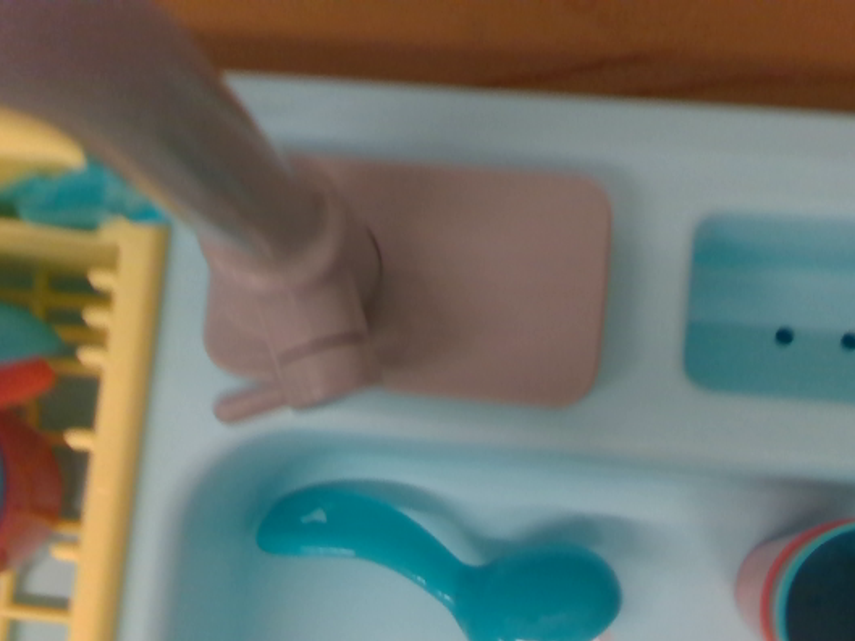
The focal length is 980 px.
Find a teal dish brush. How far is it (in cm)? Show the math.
Location: (532, 609)
Edges: (305, 489), (604, 640)
Span in pixels = √((604 − 305)² + (640 − 489)²) = 335 px
Real span ≈ 9.0 cm
Depth = focal length × real span / span in pixels = 980 × 9.0 / 335 = 26.3 cm
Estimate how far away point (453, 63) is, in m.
0.330
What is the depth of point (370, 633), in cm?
27.6
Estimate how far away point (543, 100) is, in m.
0.225
